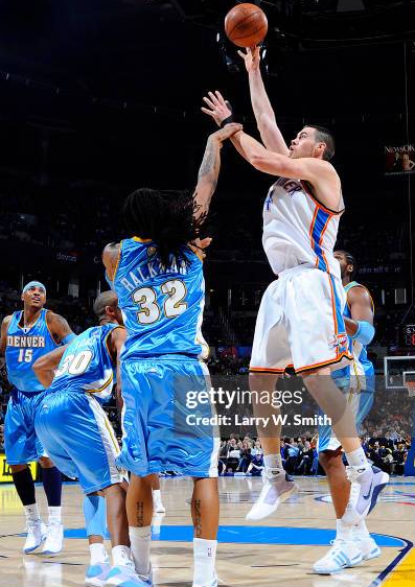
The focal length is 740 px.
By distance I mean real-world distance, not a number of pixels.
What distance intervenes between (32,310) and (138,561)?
3.53 m

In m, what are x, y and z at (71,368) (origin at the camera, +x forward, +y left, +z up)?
(4.55, 0.84, -0.46)

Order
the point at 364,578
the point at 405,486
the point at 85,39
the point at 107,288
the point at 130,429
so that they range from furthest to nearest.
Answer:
the point at 107,288
the point at 85,39
the point at 405,486
the point at 364,578
the point at 130,429

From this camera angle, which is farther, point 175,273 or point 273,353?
point 273,353

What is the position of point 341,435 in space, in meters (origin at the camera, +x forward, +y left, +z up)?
(4.17, -0.76, -0.80)

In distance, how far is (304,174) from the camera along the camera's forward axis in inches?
167

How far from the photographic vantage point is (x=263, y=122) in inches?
183

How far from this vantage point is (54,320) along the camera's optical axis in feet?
21.2

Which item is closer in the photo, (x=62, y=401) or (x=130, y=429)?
(x=130, y=429)

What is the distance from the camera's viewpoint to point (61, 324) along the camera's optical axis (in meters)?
6.45

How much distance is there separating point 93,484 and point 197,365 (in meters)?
1.24

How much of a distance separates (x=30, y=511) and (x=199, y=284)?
3.15 m

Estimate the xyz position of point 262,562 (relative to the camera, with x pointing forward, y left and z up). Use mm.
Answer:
(4898, -369, -1791)

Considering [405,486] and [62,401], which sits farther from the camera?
[405,486]

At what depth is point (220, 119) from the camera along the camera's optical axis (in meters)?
4.45

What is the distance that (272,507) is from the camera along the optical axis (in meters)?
4.20

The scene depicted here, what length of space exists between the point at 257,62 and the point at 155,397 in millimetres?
2403

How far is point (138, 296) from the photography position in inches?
141

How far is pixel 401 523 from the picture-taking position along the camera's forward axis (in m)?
7.27

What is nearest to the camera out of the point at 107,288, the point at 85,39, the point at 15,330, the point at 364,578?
the point at 364,578

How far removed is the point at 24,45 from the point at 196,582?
21.4m

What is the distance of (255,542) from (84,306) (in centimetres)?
2277

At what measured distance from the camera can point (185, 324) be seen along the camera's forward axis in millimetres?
3544
